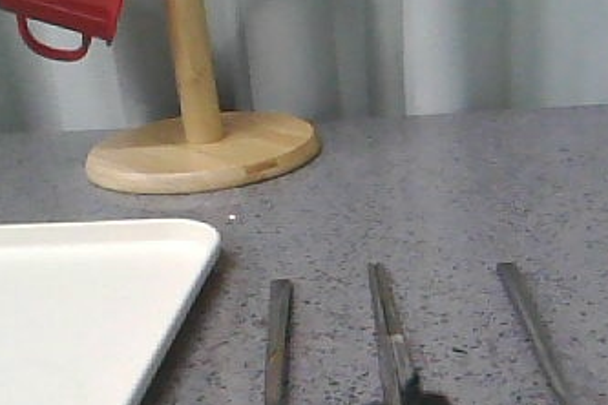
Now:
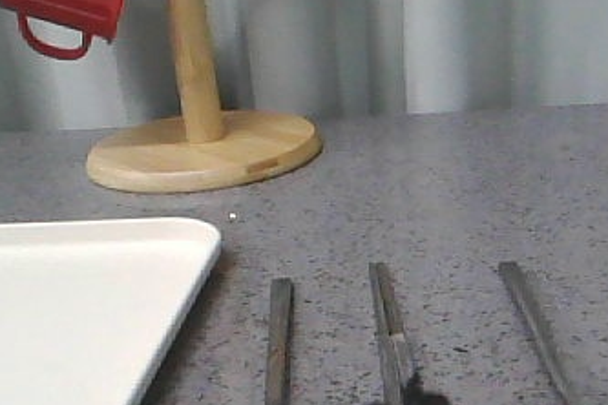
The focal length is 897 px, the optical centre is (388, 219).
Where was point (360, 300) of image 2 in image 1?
[359, 300]
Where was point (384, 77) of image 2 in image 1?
[383, 78]
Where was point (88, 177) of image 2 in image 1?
[87, 178]
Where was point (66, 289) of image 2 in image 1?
[66, 290]
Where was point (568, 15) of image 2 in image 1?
[567, 16]
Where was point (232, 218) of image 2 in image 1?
[231, 219]
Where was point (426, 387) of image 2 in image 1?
[425, 388]
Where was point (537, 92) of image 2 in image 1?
[536, 93]
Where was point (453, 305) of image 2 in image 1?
[451, 306]
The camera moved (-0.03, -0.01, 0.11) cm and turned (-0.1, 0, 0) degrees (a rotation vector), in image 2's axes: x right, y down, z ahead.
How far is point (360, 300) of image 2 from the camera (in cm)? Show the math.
Match in image 1: (359, 300)
Lens distortion: small
With the camera's turn undone = (359, 300) rotated by (0.1, 0, 0) degrees = (359, 298)
Parallax in y = 298 - 300 = -2 px, too small to triangulate
Estimated depth: about 38.4 cm
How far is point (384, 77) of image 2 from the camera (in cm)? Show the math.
Match in image 1: (383, 78)
Lens distortion: small
With the camera's turn undone = (383, 78) rotated by (0.1, 0, 0) degrees = (383, 76)
Parallax in x = 383 - 384 = -1 px, too small to triangulate
Estimated depth: about 66.3 cm
